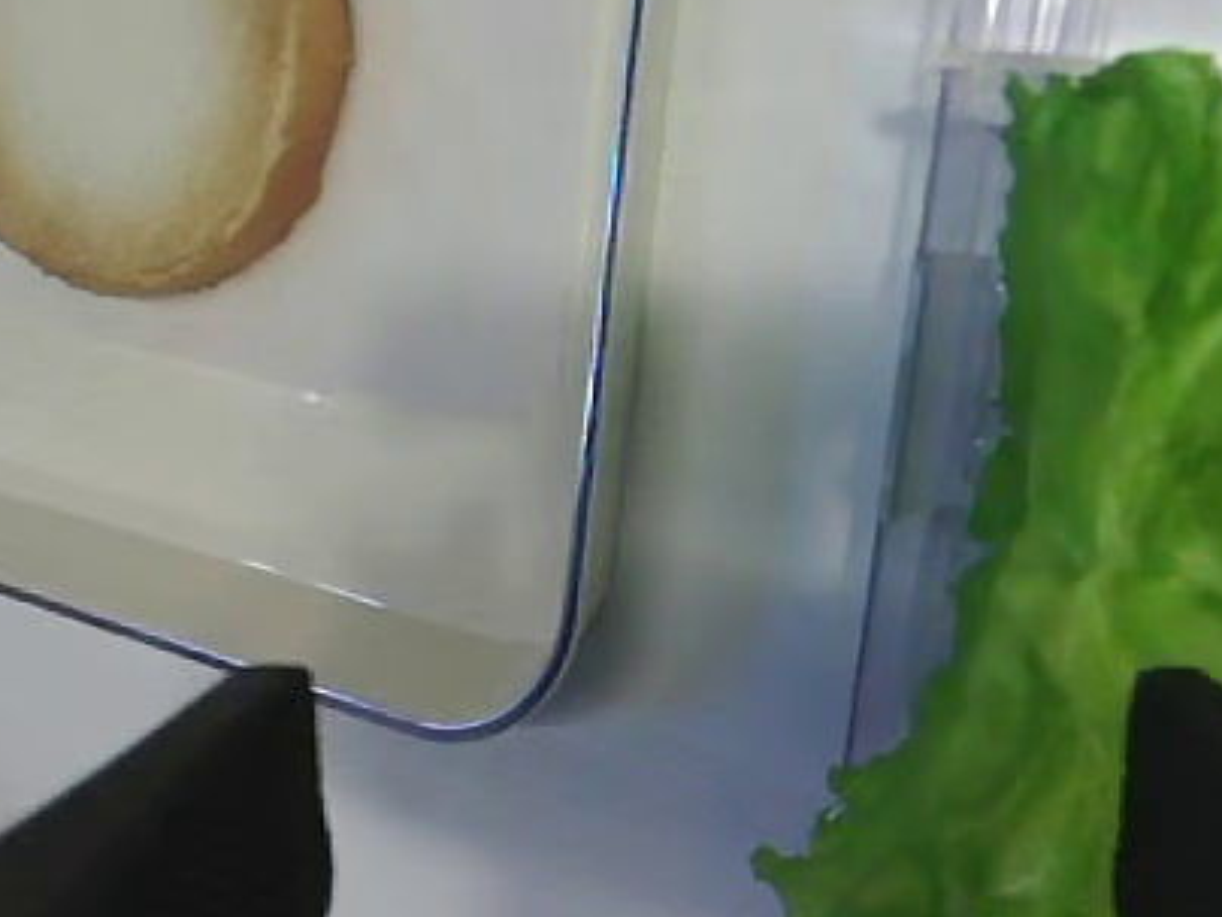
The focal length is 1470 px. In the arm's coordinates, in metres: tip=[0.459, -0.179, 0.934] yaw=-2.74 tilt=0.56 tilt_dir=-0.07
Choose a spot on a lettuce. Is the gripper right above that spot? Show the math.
Lettuce: at (1163, 546)
Where the gripper would land: (1104, 513)
Offset right in the picture ≈ 0.025 m
Offset up in the picture ≈ 0.011 m (measured in the arm's xy plane; from this camera angle, the point appears below the landing spot)
Picture right, in the arm's axes = (cos(yaw), sin(yaw)) = (cos(-2.74), sin(-2.74)) = (-0.920, -0.391)
Picture up, in the arm's axes = (-sin(yaw), cos(yaw)) = (0.391, -0.920)
Move = offset right × picture right + offset up × picture up = 0.025 × (-0.920, -0.391) + 0.011 × (0.391, -0.920) = (-0.019, -0.020) m
Target = tip + move = (0.459, -0.179) + (-0.019, -0.020) = (0.440, -0.199) m
Distance to move = √((-0.019)² + (-0.020)²) = 0.028 m
Lined up (within 0.02 m)? 0.028 ≥ 0.02, so no
